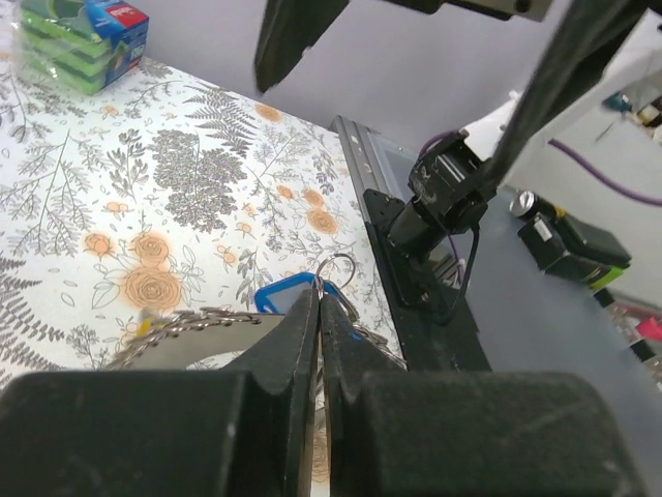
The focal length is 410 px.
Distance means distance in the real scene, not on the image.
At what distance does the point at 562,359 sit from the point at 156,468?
0.618 metres

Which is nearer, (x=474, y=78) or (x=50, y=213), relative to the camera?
(x=50, y=213)

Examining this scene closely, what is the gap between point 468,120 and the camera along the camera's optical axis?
73.1 centimetres

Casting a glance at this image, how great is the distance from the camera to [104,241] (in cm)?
31.9

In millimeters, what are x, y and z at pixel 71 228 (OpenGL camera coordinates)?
(-195, 19, -313)

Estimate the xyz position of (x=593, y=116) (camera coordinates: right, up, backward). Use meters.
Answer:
(1.601, 0.803, -2.373)

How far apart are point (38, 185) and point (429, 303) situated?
1.285 ft

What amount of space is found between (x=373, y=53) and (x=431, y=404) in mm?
675

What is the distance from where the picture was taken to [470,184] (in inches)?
16.06

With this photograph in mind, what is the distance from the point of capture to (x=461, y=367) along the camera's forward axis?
0.426m

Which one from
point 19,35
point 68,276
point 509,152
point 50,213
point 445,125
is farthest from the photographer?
point 445,125

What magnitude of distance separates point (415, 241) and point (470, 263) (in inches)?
2.78

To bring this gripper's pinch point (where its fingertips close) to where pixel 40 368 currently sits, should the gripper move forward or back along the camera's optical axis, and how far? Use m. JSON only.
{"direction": "forward", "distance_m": 0.091}

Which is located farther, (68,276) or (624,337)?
(624,337)

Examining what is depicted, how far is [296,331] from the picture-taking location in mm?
101

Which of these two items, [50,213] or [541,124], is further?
[50,213]

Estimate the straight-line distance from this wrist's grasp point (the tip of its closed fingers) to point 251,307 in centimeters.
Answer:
20.8

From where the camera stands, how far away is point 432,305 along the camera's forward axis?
0.457 meters

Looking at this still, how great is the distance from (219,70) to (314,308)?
0.566 meters

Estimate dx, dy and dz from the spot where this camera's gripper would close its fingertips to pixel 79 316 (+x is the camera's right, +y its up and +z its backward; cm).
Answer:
(-16.3, -2.5, -12.2)

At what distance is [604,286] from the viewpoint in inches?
29.23

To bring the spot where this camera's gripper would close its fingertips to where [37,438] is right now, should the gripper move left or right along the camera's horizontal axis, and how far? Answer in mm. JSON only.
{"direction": "left", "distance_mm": 20}

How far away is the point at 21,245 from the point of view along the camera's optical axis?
11.18 inches

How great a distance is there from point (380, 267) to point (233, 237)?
0.577ft

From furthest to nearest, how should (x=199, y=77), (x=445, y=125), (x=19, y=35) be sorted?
(x=445, y=125) > (x=199, y=77) > (x=19, y=35)

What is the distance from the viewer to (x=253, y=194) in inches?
17.72

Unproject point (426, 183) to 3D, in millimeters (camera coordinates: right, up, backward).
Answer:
(113, 74, -441)
